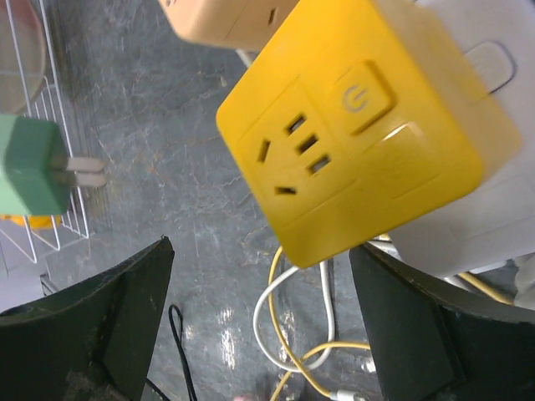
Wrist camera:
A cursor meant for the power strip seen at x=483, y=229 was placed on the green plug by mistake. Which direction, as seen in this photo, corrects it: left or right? right
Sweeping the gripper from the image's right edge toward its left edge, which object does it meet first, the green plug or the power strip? the power strip
